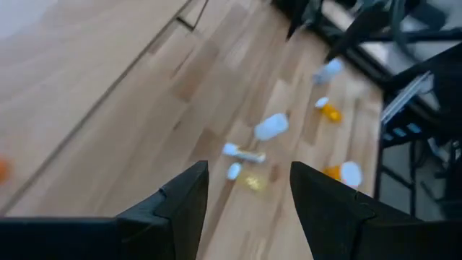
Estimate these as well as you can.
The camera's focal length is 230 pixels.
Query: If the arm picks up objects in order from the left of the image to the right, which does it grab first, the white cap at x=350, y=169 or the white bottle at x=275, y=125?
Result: The white bottle
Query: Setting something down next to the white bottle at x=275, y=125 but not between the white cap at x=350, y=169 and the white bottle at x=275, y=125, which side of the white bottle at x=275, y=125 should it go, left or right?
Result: Left
